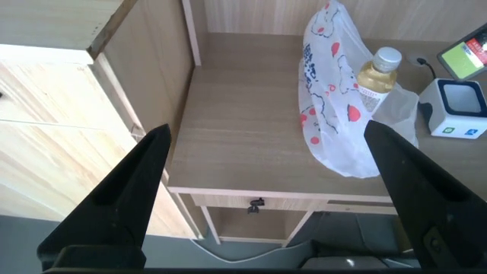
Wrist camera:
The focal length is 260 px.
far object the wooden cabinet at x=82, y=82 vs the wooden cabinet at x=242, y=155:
The wooden cabinet at x=242, y=155
